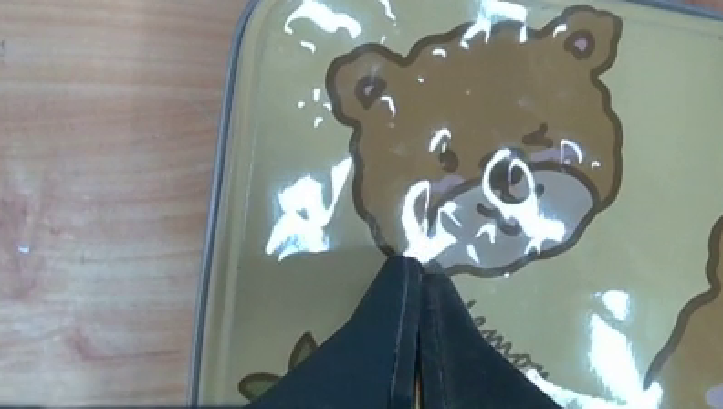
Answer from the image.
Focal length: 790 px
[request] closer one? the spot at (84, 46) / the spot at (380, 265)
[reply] the spot at (380, 265)
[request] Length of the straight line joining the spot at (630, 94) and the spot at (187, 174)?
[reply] about 0.108 m
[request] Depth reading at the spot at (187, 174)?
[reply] about 0.199 m
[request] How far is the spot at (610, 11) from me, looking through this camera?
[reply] about 0.152 m
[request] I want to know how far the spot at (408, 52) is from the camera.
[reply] about 0.148 m
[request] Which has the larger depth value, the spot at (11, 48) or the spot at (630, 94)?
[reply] the spot at (11, 48)
